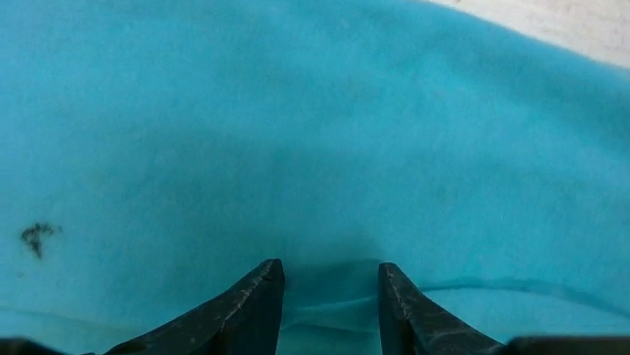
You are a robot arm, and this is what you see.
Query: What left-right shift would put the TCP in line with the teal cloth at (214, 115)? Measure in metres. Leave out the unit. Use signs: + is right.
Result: -0.04
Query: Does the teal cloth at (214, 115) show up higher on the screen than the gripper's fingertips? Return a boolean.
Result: True
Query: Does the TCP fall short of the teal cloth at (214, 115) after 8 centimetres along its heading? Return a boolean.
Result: False
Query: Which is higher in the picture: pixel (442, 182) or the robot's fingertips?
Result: Pixel (442, 182)
